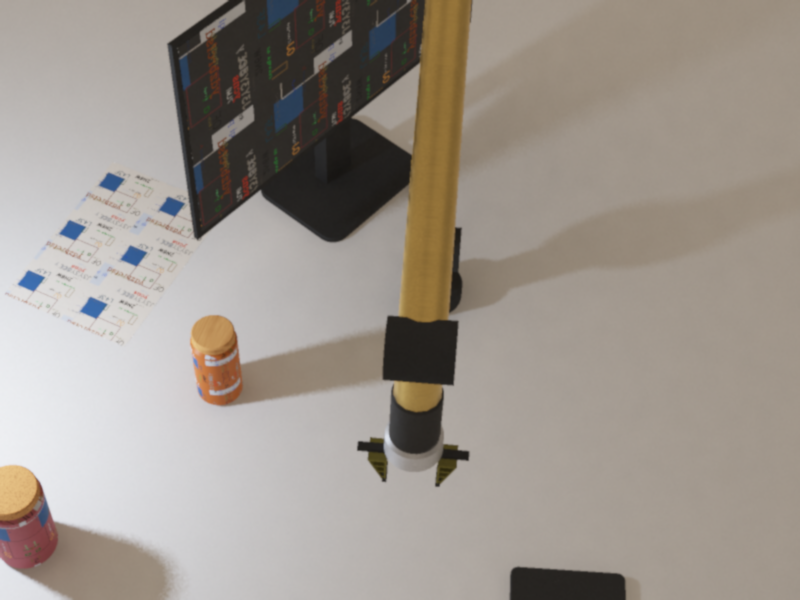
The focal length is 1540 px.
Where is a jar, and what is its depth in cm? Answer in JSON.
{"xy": [216, 360], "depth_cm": 207.9}
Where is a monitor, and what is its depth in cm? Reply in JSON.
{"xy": [291, 105], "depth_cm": 218.0}
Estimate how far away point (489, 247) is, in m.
2.355
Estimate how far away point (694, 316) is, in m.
2.283
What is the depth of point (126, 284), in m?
2.299
